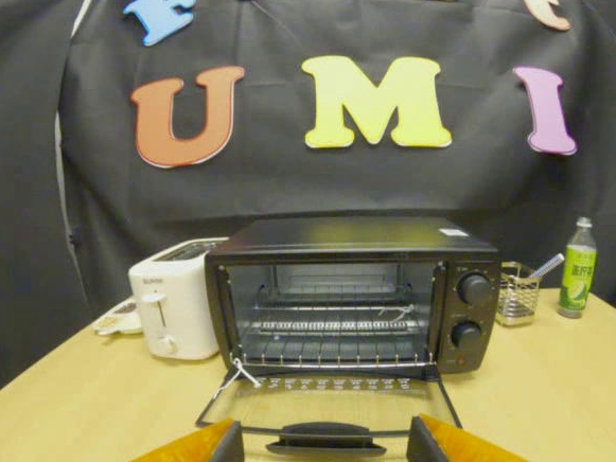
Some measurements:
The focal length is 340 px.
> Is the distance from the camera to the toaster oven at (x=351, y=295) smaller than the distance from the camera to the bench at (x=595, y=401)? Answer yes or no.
No
